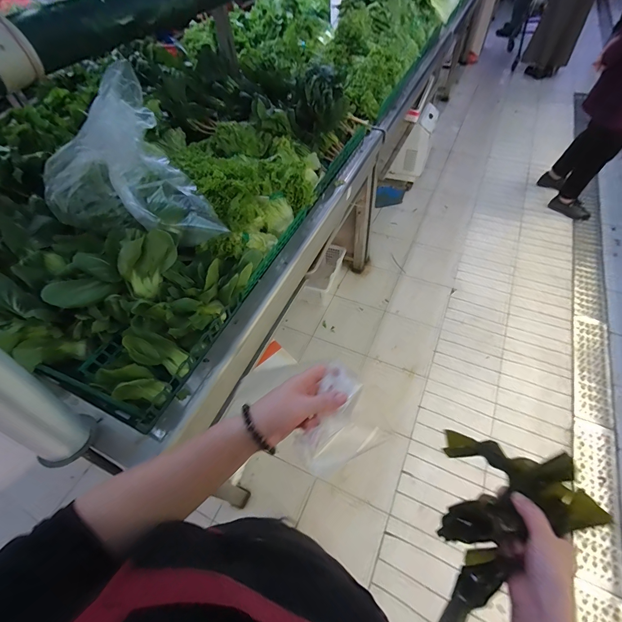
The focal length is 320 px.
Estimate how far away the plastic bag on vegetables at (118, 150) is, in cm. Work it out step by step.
Endpoints: (115, 60), (219, 236)
Actual span ≈ 41.0 cm
Span in pixels = √((219 − 115)² + (236 − 60)²) = 204 px
Depth = focal length × actual span / span in pixels = 320 × 41.0 / 204 = 64.3 cm
